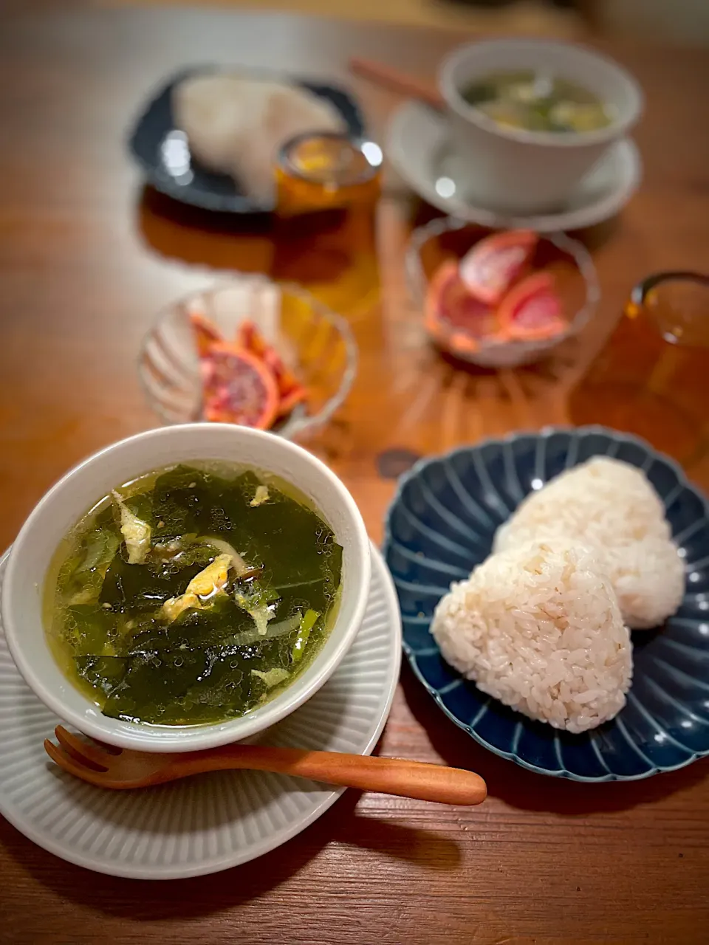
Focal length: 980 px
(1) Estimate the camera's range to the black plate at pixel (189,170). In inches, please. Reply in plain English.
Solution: Close to 24.3 in.
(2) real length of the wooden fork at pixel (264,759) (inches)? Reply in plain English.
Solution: 6.8 in or so.
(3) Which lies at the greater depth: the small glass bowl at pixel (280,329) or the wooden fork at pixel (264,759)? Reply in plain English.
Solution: The small glass bowl is deeper.
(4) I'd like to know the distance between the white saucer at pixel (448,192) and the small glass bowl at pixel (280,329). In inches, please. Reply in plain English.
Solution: 6.5 in
